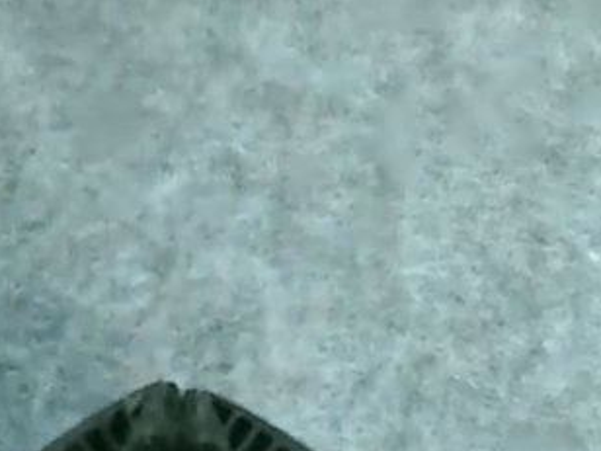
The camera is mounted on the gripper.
depth of the point at (88, 45)
=> Approximately 6.6 inches.
depth of the point at (588, 397)
=> Approximately 6.6 inches.
depth of the point at (346, 157)
=> Approximately 6.8 inches.
